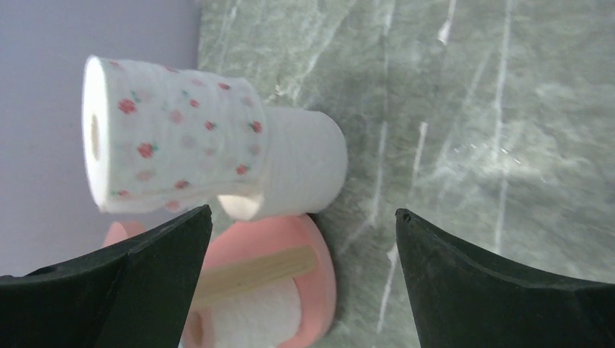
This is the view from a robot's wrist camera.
The fingertips would draw level with the plain white roll located at (297, 188) after a forward move of 98 millimeters.
Laterally, the plain white roll located at (297, 188) lies away from the gripper tips by 9 millimeters to the left.
